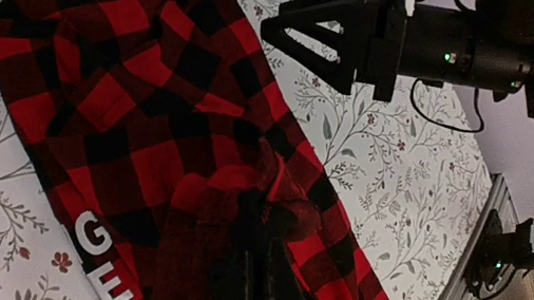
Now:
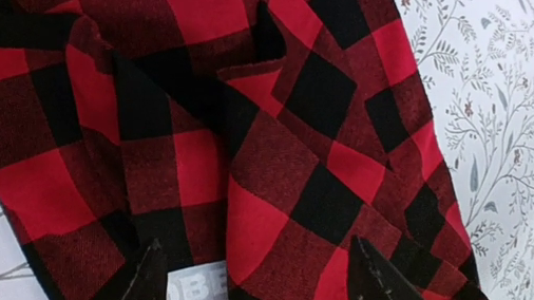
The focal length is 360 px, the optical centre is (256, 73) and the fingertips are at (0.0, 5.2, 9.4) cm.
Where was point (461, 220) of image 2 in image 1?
[316, 156]
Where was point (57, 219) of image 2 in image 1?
[47, 129]
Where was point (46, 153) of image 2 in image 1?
[42, 94]
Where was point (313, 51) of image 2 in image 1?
[190, 40]
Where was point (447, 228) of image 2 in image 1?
[298, 155]
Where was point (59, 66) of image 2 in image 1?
[49, 47]
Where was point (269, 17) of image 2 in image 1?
[161, 21]
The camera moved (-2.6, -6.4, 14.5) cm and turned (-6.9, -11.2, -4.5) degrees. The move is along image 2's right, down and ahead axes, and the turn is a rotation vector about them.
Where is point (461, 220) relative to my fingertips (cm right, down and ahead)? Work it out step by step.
Match in image 1: (316, 156)
Lens distortion: too large to triangulate
Depth by eye ~ 23.6 cm
Right of the camera ~ 16.2 cm
Down from the camera ~ 11.6 cm
Offset = (right, down, depth) - fingertips = (16.2, 11.6, 23.6) - (0.0, 5.2, 9.4) = (16.2, 6.4, 14.2) cm
Between the fingers? no
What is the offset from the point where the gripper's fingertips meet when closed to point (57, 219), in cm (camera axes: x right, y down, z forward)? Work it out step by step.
Match in image 1: (47, 129)
Lens distortion: too large to triangulate
Depth by eye ~ 13.4 cm
Right of the camera ~ -8.8 cm
Down from the camera ~ 6.5 cm
Offset = (right, down, depth) - fingertips = (-8.8, 6.5, 13.4) - (0.0, 5.2, 9.4) = (-8.8, 1.3, 4.0) cm
Between the fingers? no
